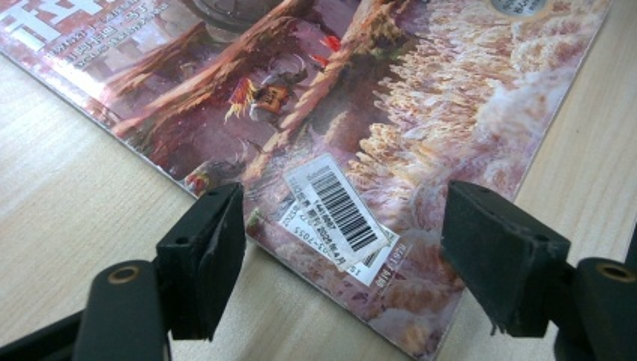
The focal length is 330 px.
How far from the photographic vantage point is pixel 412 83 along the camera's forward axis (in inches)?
5.41

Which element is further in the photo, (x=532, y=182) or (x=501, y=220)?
(x=532, y=182)

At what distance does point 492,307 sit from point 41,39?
214mm

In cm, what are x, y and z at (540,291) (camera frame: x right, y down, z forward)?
(4.3, 2.1, 6.2)

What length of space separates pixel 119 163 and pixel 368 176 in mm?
101

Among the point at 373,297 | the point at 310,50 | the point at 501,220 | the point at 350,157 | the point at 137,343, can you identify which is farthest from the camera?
the point at 310,50

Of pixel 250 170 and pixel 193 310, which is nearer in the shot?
pixel 193 310

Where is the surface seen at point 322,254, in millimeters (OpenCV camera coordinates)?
(1, 24, 107)

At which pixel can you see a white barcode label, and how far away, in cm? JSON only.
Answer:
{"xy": [338, 215], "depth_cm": 11.2}

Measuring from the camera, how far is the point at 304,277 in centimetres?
10.5

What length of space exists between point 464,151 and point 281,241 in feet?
0.247

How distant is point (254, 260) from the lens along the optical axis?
112 millimetres

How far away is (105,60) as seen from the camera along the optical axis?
14.7cm

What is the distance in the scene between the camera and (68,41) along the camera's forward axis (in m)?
0.154

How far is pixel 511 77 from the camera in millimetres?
138

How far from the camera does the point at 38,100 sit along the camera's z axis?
0.150 meters

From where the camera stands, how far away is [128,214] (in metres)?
0.123

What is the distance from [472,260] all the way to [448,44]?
11.0cm
